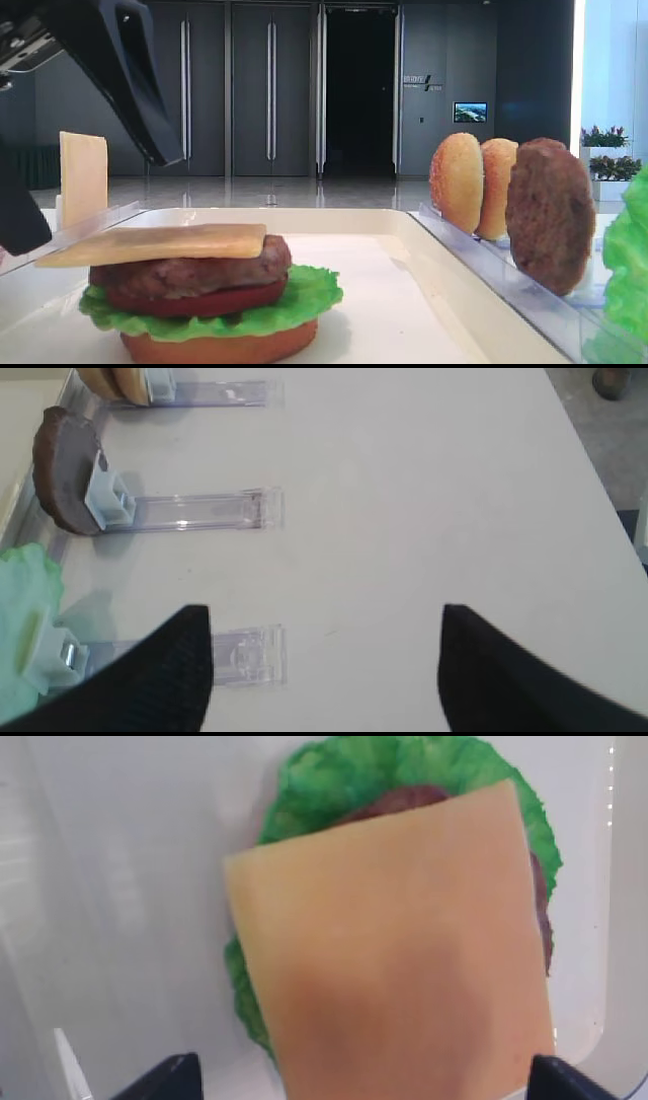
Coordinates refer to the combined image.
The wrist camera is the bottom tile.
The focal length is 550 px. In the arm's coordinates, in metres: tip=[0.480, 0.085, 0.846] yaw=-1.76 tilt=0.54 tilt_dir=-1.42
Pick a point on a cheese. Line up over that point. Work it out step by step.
Cheese: pixel (388, 987)
Spot straight below the gripper: (331, 1052)
Gap right in the picture: about 0.015 m
Gap up in the picture: about 0.014 m
Picture right, in the arm's axes = (cos(yaw), sin(yaw)) = (cos(-1.76), sin(-1.76)) = (-0.188, -0.982)
Picture up, in the arm's axes = (-sin(yaw), cos(yaw)) = (0.982, -0.188)
Move = gap right * picture right + gap up * picture up = 0.015 * (-0.188, -0.982) + 0.014 * (0.982, -0.188) = (0.011, -0.017) m
Target = tip + move = (0.480, 0.085) + (0.011, -0.017) = (0.491, 0.068) m
Distance to move = sqrt(0.011^2 + (-0.017)^2) = 0.02025 m
Already lined up (within 0.02 m)? 0.02025 >= 0.02, so no
